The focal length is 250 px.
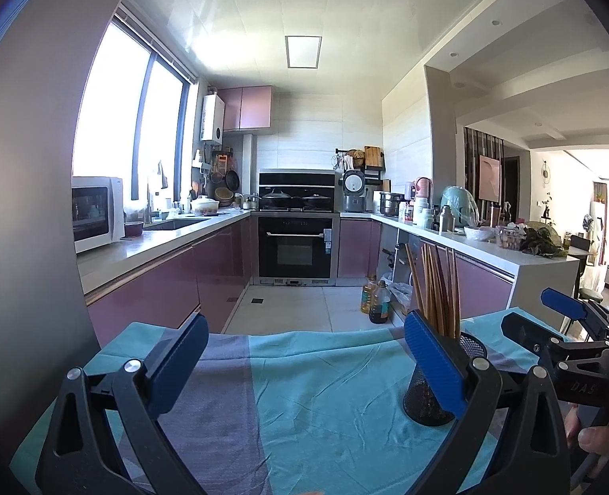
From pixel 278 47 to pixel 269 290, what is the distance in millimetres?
2275

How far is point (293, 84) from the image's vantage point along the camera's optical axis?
233.9cm

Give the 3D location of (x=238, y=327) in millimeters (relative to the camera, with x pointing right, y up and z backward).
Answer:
(-491, -593, -1705)

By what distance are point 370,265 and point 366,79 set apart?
6.622ft

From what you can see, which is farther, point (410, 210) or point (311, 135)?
point (311, 135)

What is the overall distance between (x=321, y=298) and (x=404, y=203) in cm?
113.6

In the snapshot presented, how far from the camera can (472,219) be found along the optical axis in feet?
4.750

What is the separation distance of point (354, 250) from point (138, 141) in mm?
2174

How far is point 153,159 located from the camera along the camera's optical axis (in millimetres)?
1611

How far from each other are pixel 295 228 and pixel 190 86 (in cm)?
185.1

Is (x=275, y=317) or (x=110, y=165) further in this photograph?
(x=275, y=317)

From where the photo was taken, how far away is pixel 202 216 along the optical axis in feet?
5.734

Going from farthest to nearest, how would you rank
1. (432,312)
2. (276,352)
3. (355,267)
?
(355,267) → (276,352) → (432,312)

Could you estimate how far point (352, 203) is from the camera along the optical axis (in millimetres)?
2489

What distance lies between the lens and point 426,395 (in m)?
0.212

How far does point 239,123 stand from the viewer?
242.1 centimetres

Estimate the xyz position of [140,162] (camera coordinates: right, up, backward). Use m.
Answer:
(-1.205, 0.615, -1.419)

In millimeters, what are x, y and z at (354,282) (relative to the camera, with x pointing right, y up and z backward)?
(529, -372, -2543)

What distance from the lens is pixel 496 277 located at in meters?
0.682

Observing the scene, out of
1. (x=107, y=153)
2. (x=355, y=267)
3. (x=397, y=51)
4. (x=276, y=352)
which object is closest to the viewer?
(x=276, y=352)

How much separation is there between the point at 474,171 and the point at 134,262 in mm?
4013

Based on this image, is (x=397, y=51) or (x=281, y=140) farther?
(x=281, y=140)

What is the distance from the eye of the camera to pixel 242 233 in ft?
7.127
